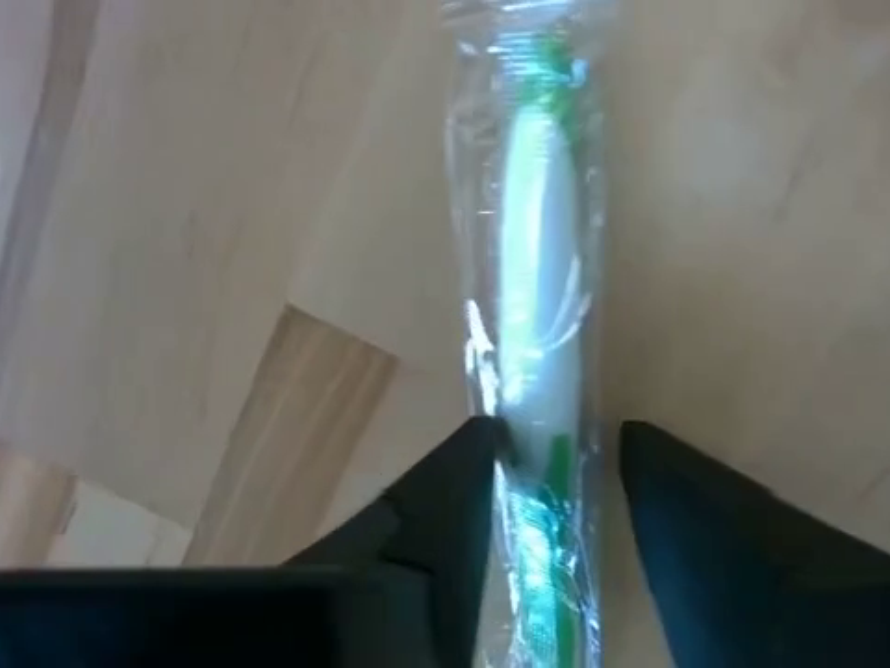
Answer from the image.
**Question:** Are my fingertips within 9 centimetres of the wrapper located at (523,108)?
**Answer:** Yes

